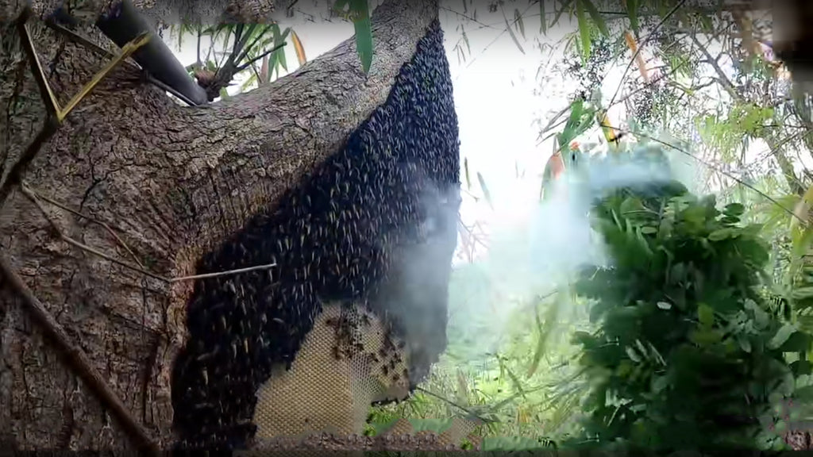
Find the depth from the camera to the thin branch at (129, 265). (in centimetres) around 92.9 cm
